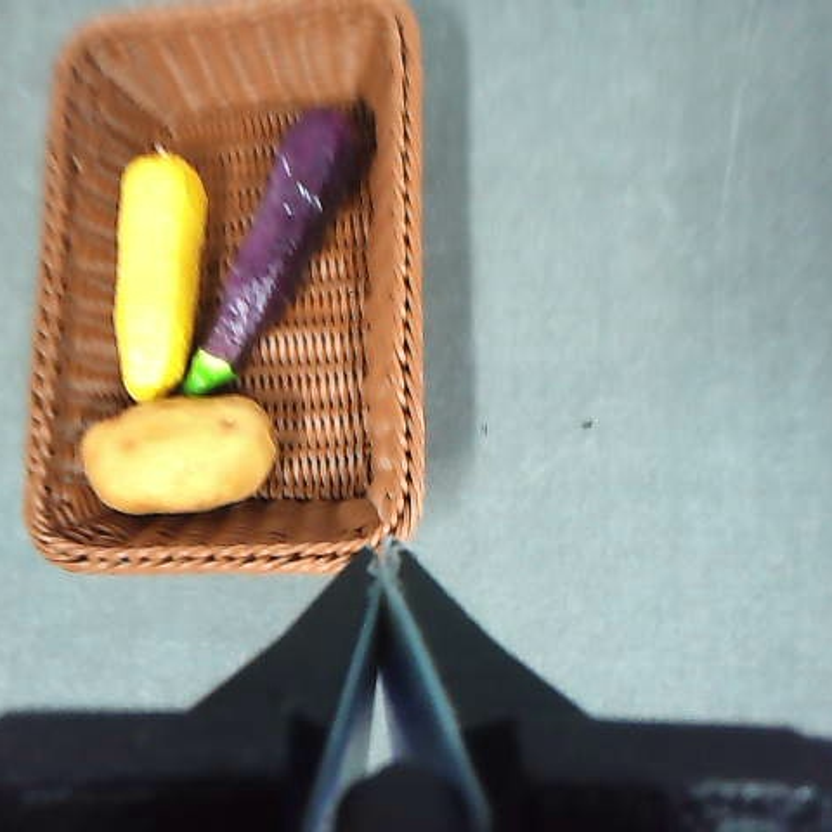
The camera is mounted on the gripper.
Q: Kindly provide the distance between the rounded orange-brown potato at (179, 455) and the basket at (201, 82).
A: ~8.4in
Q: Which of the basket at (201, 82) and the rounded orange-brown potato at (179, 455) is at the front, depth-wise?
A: the rounded orange-brown potato
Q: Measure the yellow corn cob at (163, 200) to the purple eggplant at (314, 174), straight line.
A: ~3.1in
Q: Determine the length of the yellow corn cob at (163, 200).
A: ~5.0in
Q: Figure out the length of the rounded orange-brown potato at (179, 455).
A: ~3.5in
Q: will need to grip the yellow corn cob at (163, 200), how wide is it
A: ~1.5in
